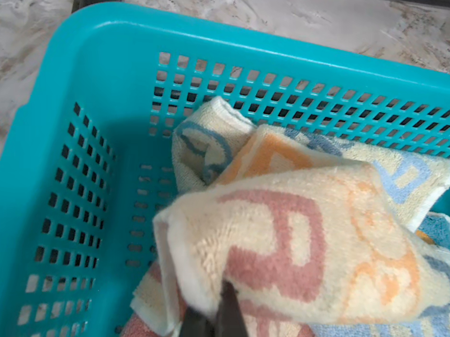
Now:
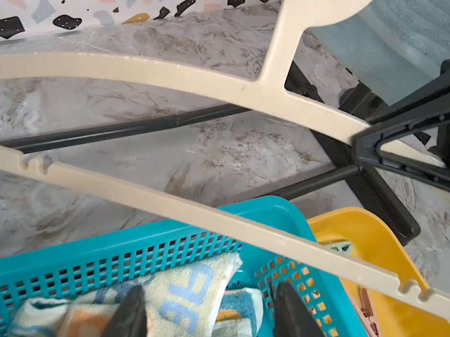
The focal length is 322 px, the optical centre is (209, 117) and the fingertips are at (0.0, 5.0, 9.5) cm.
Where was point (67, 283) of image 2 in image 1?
[260, 100]
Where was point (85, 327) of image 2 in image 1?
[279, 156]
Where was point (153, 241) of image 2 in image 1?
[390, 89]
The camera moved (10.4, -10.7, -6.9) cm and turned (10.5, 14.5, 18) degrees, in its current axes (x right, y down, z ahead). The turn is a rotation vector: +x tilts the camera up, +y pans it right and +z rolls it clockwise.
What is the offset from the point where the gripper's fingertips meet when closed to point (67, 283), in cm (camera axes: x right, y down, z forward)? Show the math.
Same point in image 1: (260, 100)
Lens distortion: small, but non-square pixels can throw off triangulation
Depth by eye ≈ 27.2 cm
Right of the camera ≈ -12.0 cm
Down from the camera ≈ 13.1 cm
From the fingertips = (right, down, depth) - fingertips = (-12.0, 13.1, 27.2) - (0.0, 5.0, 9.5) = (-12.0, 8.1, 17.7) cm
Is that point where the fingertips would close? no
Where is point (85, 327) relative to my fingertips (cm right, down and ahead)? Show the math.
Same point in image 1: (279, 156)
Lens distortion: small
Without the rotation = (279, 156) rotated by (-10.5, -14.5, -18) degrees = (216, 204)
Disparity in x = 216 - 85 = 131 px
Pixels from centre = 216 - 209 = 7 px
Depth = (focal length · move right - pixels from centre · move ahead) / disparity = (322 · 10.4 - 7 · (-6.9)) / 131 = (3348.8 - (-48.3)) / 131 = 3397.1 / 131 = 25.9 cm
Right of the camera ≈ -9.9 cm
Down from the camera ≈ 15.7 cm
From the fingertips = (right, down, depth) - fingertips = (-9.9, 15.7, 25.9) - (0.0, 5.0, 9.5) = (-9.9, 10.7, 16.4) cm
Is that point where the fingertips would close? no
